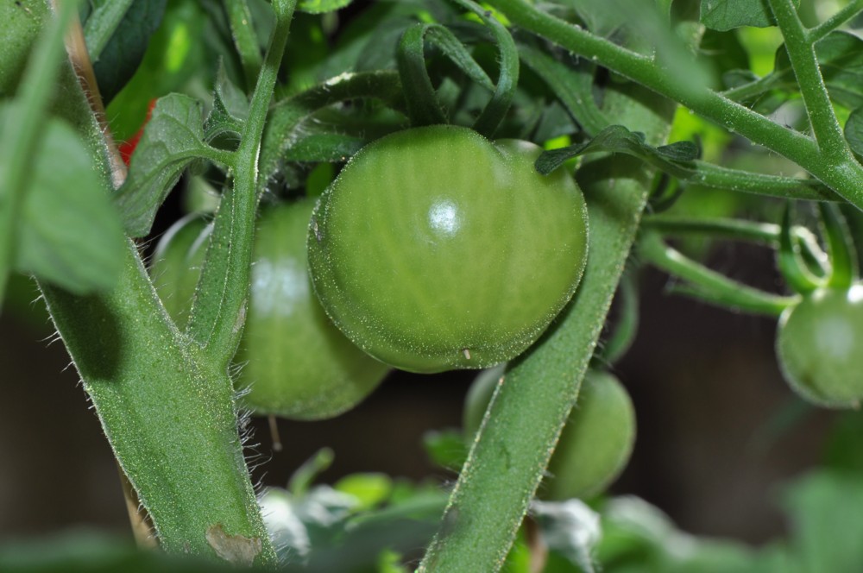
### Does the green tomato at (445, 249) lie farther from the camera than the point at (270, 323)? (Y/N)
N.

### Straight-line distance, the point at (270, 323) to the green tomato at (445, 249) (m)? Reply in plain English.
Going straight from the point at (270, 323) to the green tomato at (445, 249) covers 0.078 m.

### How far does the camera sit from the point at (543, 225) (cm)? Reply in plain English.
The point at (543, 225) lies at roughly 27.1 cm from the camera.

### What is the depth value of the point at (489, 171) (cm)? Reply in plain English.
The point at (489, 171) appears at a camera distance of 26.9 cm.

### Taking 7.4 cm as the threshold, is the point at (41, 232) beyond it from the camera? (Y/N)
Y.

